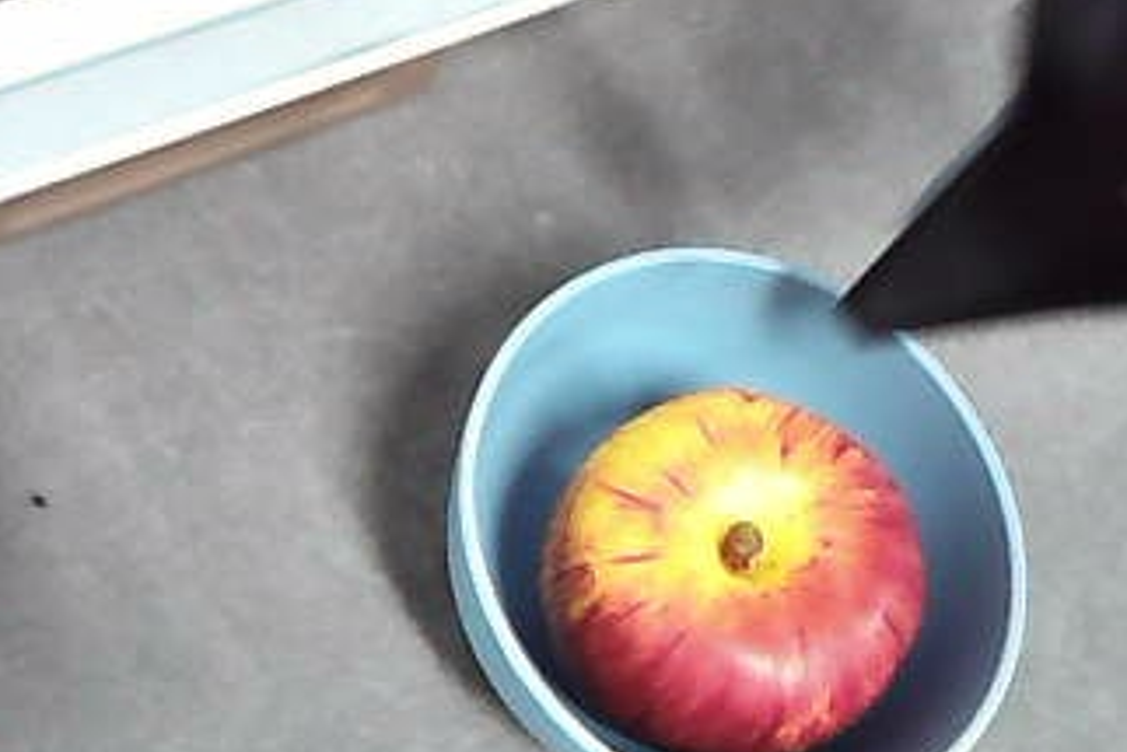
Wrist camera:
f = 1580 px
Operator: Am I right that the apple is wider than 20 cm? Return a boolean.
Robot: false
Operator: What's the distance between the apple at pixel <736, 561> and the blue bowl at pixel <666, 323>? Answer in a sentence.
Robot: Between the apple at pixel <736, 561> and the blue bowl at pixel <666, 323>, the distance is 6.3 cm.
